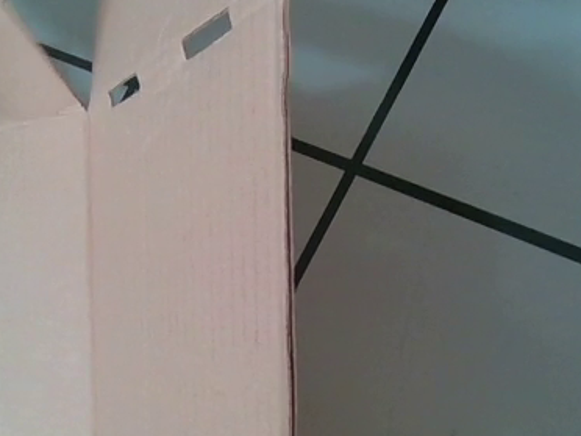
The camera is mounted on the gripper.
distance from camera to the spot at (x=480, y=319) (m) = 0.164
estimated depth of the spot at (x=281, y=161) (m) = 0.107
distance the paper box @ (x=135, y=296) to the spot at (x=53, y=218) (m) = 0.053
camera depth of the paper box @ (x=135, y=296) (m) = 0.149
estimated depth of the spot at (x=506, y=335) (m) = 0.160
